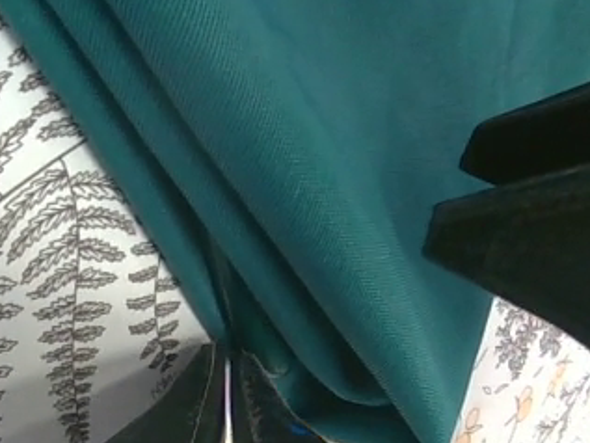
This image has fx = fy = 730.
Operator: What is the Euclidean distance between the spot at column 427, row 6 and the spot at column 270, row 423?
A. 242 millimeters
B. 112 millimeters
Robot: B
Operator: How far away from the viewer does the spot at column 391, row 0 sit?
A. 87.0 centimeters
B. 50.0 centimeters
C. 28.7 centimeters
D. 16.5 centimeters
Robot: D
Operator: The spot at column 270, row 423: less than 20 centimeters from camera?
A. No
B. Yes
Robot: B
